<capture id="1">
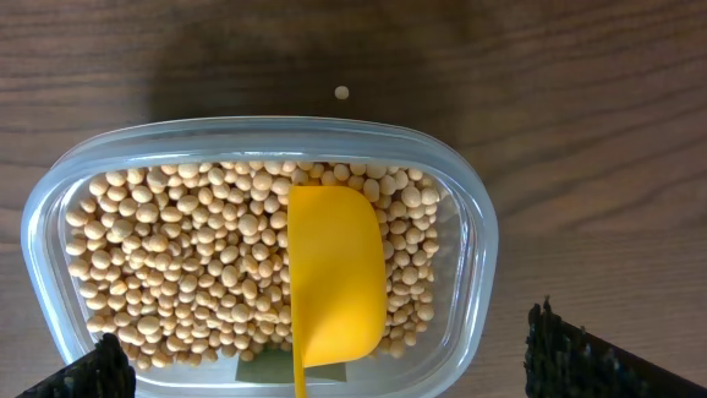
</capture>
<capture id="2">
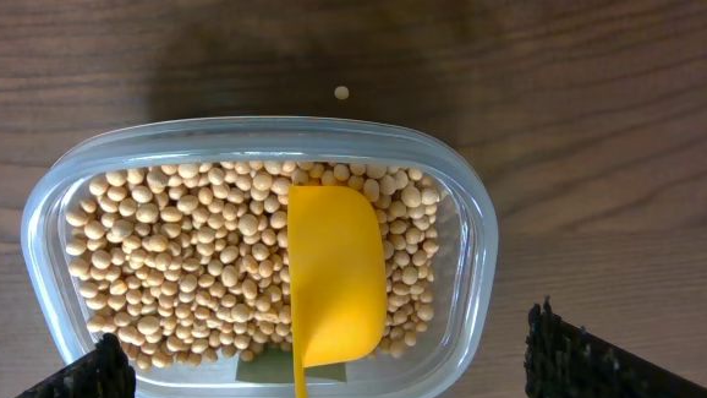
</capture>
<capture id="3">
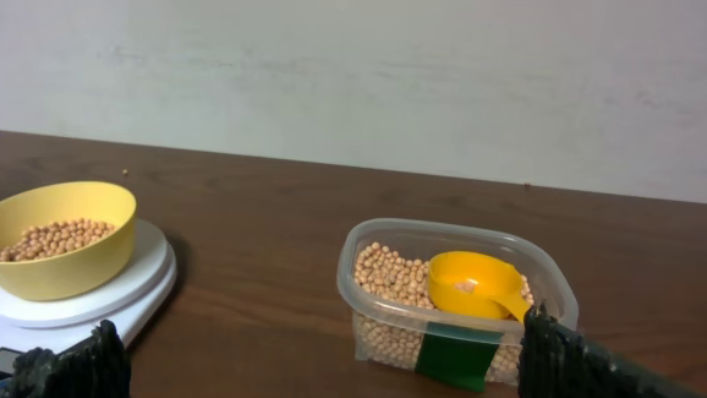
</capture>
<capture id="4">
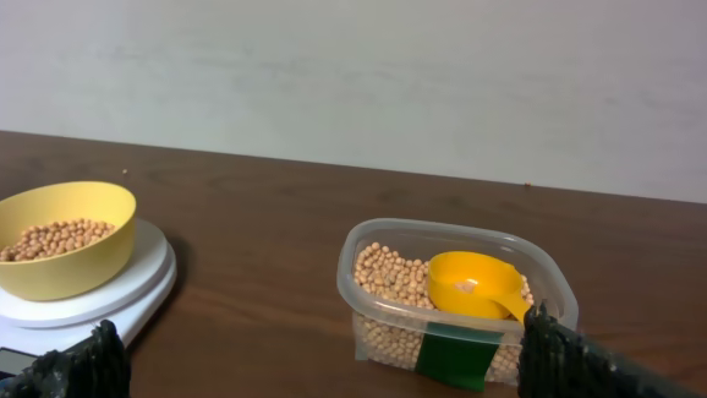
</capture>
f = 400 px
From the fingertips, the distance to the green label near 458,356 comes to 20.0 centimetres.
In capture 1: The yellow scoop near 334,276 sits 4.1 centimetres from the gripper's fingertips.
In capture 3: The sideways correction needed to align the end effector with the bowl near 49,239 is 22.7 centimetres left.
